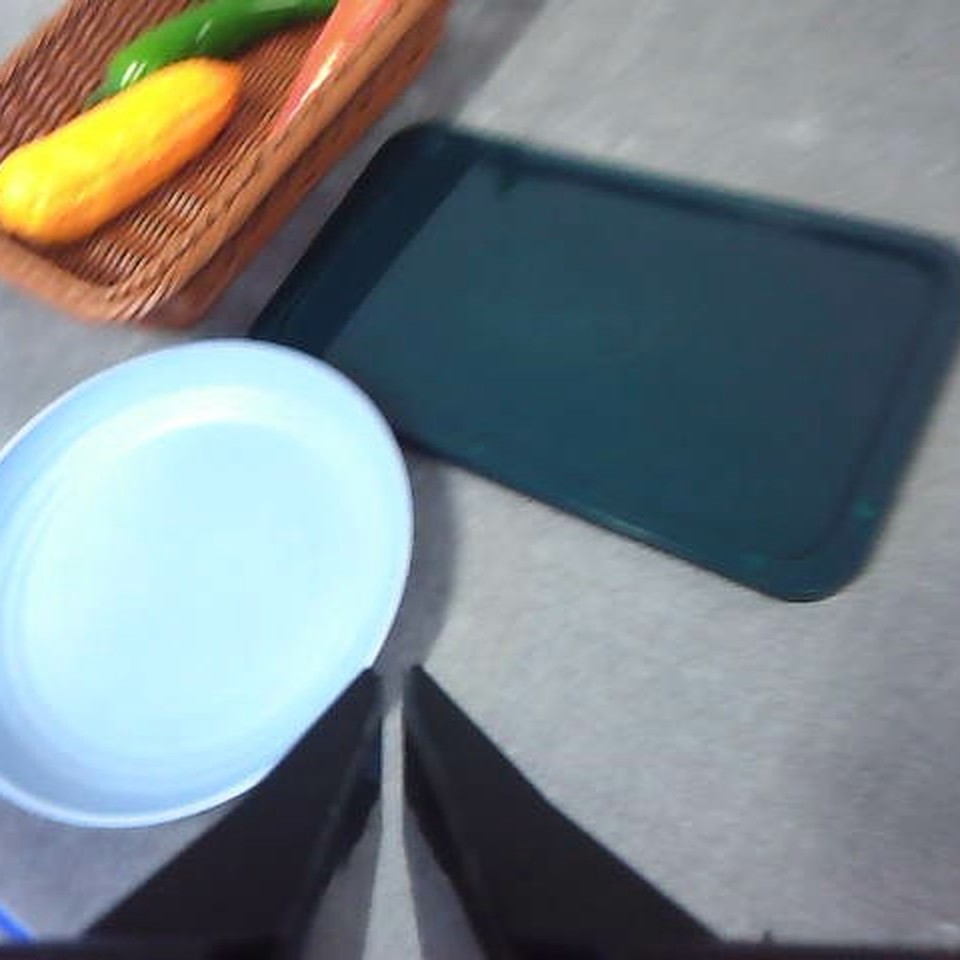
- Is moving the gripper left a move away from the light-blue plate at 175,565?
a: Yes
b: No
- b
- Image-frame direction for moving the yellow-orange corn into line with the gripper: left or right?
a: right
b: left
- a
